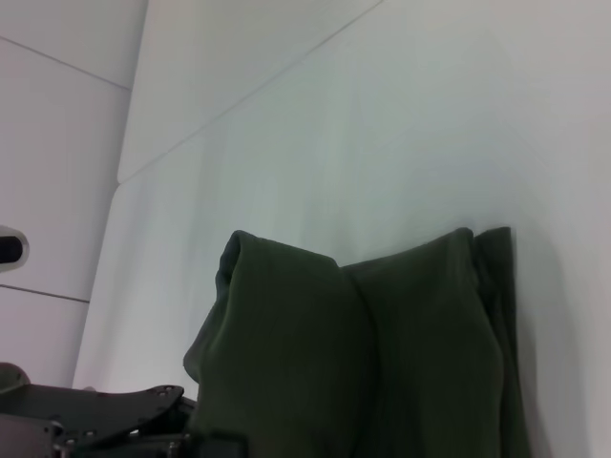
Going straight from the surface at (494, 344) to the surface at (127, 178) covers 79.5 centimeters.
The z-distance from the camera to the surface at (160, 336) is 71.4 centimeters.
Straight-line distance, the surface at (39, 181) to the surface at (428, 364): 84.6 centimeters.
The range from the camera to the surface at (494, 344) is 31.9 centimeters.
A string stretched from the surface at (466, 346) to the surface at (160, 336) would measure 47.6 centimeters.
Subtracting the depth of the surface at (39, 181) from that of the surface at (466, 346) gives -65.7 centimeters.
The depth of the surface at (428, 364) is 34.7 centimeters.
